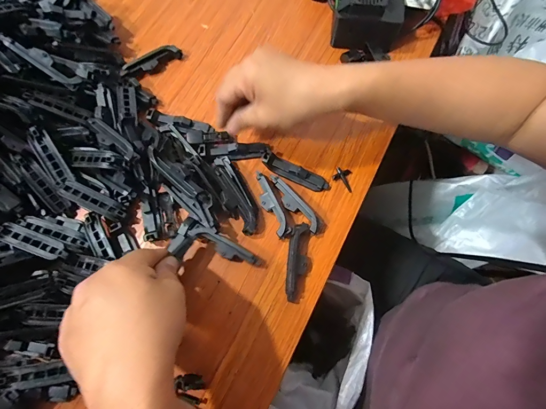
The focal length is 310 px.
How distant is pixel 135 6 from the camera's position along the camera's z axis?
414mm

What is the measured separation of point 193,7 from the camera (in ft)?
1.35

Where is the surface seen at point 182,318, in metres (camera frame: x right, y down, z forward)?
(-0.060, 0.076, 0.205)

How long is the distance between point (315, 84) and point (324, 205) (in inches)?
4.99

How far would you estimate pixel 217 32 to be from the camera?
39.7cm

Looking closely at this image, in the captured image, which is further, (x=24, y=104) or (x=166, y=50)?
(x=166, y=50)

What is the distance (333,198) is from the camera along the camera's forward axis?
32.8 centimetres

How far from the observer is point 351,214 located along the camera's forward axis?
1.062 feet

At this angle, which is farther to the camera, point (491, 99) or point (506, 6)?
point (506, 6)

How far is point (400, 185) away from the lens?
0.71m

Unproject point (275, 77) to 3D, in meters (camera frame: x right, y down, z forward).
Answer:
(0.002, -0.103, 0.249)

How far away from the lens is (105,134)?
1.007 ft

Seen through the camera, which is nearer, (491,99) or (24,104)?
(491,99)

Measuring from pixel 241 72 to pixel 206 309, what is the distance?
21.7 cm

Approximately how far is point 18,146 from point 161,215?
15.5 cm

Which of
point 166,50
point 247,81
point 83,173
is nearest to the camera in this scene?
point 247,81

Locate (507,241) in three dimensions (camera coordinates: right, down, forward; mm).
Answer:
(427, 67, 561)

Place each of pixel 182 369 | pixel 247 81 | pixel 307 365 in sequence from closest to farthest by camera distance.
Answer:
pixel 247 81, pixel 182 369, pixel 307 365

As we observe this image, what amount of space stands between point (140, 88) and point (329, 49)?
0.24 metres

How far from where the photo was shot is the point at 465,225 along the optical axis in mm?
593

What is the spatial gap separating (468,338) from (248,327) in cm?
18.0

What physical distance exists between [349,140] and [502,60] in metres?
0.15

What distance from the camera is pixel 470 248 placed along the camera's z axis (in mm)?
579
